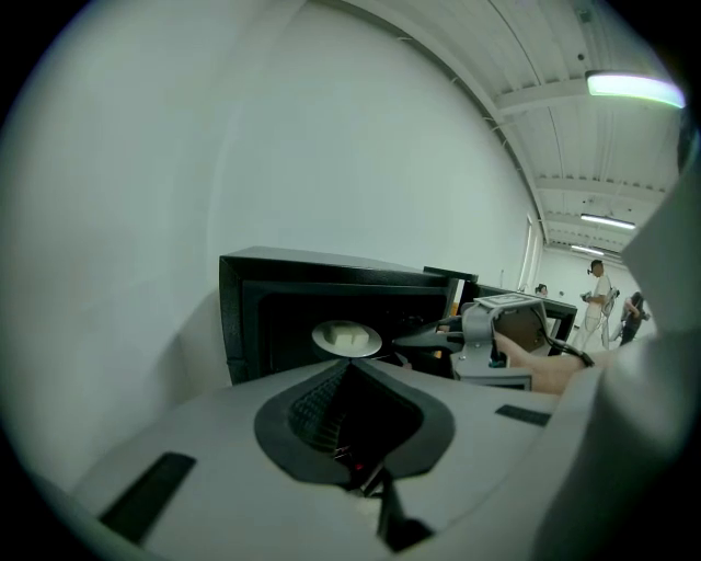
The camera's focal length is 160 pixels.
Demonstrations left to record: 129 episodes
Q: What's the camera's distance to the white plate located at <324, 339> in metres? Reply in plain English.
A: Estimated at 0.329 m.
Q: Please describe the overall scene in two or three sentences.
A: A wide-angle view shows a dark, open-fronted box resting on a pale surface against a plain white wall, with a round dish holding pale pieces at its opening. A hand on the right holds a grey and black gripper device near the dish. In the background, people are visible in a large white room with lit ceiling lamps.
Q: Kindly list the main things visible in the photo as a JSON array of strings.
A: ["dark open-fronted box", "round dish", "pale pieces on the dish", "handheld gripper device", "hand", "black gripper jaws", "white wall", "ceiling lights", "people in the background"]
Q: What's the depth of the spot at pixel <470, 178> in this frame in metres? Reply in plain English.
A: It's 0.972 m away.
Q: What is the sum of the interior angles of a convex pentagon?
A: 540 degrees
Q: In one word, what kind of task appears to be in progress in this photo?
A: Manipulation
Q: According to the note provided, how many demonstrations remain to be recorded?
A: 129 episodes
